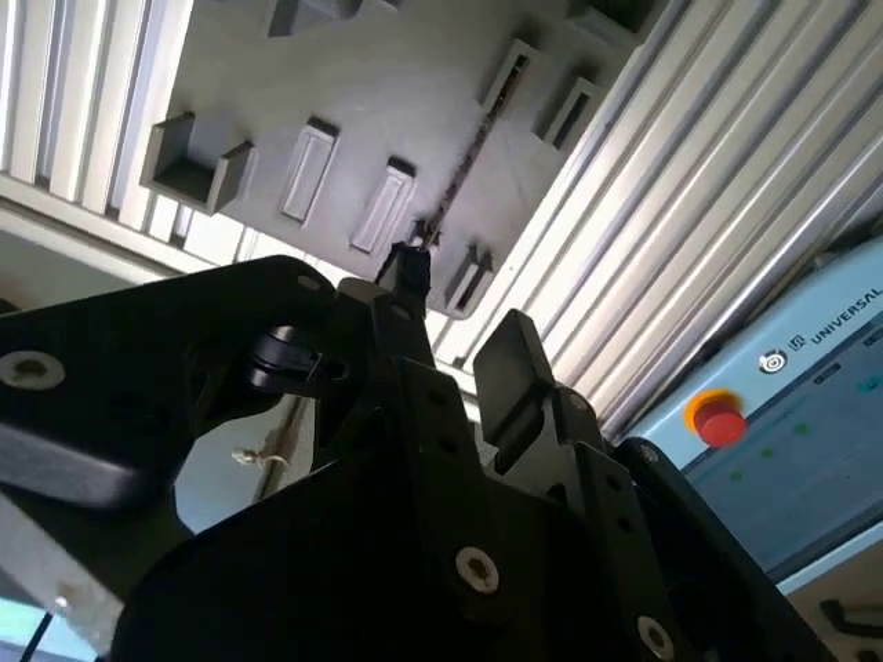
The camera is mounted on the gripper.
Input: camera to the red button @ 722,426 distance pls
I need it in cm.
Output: 34.3
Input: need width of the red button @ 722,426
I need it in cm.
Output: 2.8
